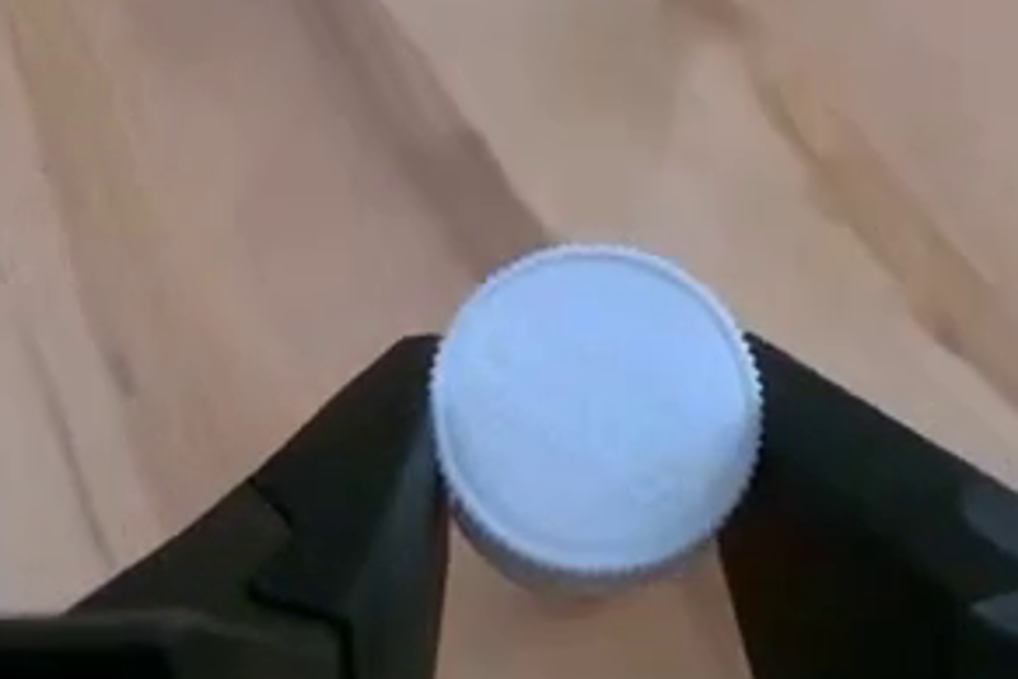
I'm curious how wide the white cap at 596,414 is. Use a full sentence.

The real-world width of the white cap at 596,414 is close to 2.6 centimeters.

